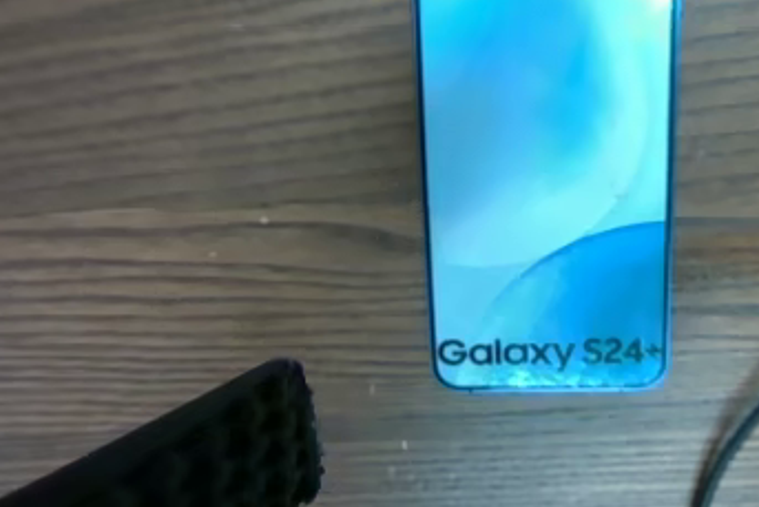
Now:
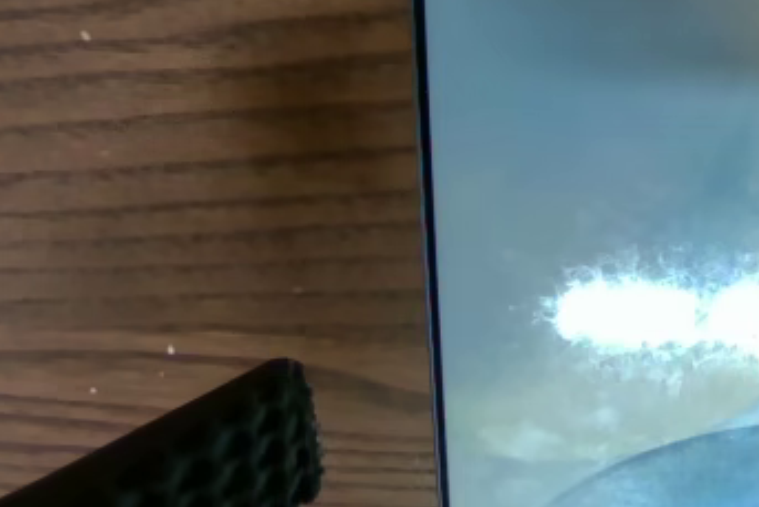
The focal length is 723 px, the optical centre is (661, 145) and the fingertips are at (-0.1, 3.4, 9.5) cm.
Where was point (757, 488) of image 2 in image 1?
[617, 273]
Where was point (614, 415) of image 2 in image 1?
[529, 236]
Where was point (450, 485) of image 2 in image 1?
[434, 299]
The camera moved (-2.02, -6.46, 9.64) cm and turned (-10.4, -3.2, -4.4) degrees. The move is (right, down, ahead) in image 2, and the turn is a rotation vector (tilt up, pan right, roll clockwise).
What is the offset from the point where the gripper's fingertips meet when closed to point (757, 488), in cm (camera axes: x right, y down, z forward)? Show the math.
In image 1: (617, 273)
Lens distortion: small
Without the rotation = (617, 273) rotated by (10.4, 3.2, 4.4) degrees = (653, 138)
Disparity in y = 138 - 488 = -350 px
Pixels from centre = 138 - 145 = -7 px
Depth = (focal length · move down - pixels from centre · move ahead) / disparity = (723 · (-6.46) - (-7) · 9.64) / (-350) = (-4670.58 - (-67.48)) / (-350) = -4603.1 / (-350) = 13.2 cm
Right of the camera = (x - centre x) · depth / focal length = (757 - 661) · 13.2 / 723 = 1.8 cm
Down from the camera = (y - centre y) · depth / focal length = (488 - 145) · 13.2 / 723 = 6.3 cm
Offset = (right, down, depth) - fingertips = (1.8, 6.3, 13.2) - (-0.1, 3.4, 9.5) = (1.9, 2.9, 3.7) cm
Between the fingers? no
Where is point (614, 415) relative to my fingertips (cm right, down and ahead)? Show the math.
In image 1: (529, 236)
Lens distortion: small
Without the rotation = (529, 236) rotated by (10.4, 3.2, 4.4) degrees = (569, 95)
Disparity in y = 95 - 415 = -320 px
Pixels from centre = 95 - 145 = -50 px
Depth = (focal length · move down - pixels from centre · move ahead) / disparity = (723 · (-6.46) - (-50) · 9.64) / (-320) = (-4670.58 - (-482)) / (-320) = -4188.58 / (-320) = 13.1 cm
Right of the camera = (x - centre x) · depth / focal length = (614 - 661) · 13.1 / 723 = -0.9 cm
Down from the camera = (y - centre y) · depth / focal length = (415 - 145) · 13.1 / 723 = 4.9 cm
Offset = (right, down, depth) - fingertips = (-0.9, 4.9, 13.1) - (-0.1, 3.4, 9.5) = (-0.8, 1.5, 3.6) cm
Between the fingers? no
